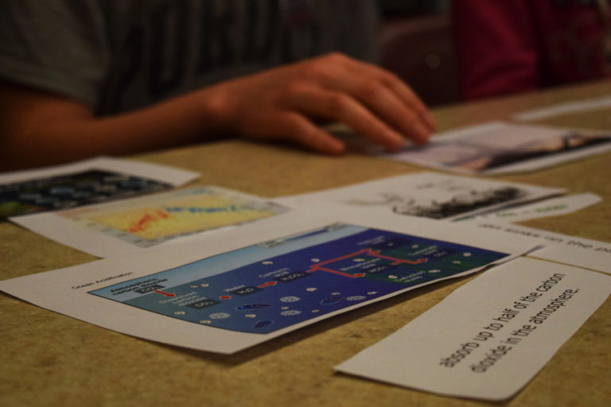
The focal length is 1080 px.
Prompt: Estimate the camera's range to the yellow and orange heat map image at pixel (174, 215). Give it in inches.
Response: Along the camera's viewing axis, the yellow and orange heat map image at pixel (174, 215) is 18.9 inches out.

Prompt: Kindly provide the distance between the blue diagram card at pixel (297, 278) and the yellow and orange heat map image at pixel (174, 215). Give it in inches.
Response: Measured point to point, the blue diagram card at pixel (297, 278) and the yellow and orange heat map image at pixel (174, 215) are 3.9 inches apart.

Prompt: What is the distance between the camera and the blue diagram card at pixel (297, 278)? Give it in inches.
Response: By my estimate, the blue diagram card at pixel (297, 278) is 15.8 inches from the camera.

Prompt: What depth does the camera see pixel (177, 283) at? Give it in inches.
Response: The camera is separated from pixel (177, 283) by 15.8 inches.

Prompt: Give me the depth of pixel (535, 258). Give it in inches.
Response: Relative to the camera, pixel (535, 258) sits at a depth of 16.6 inches.

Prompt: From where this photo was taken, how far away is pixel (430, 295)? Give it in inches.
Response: In camera coordinates, pixel (430, 295) has a depth of 15.5 inches.

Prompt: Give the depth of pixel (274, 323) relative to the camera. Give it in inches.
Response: The distance between the lens and pixel (274, 323) is 14.5 inches.

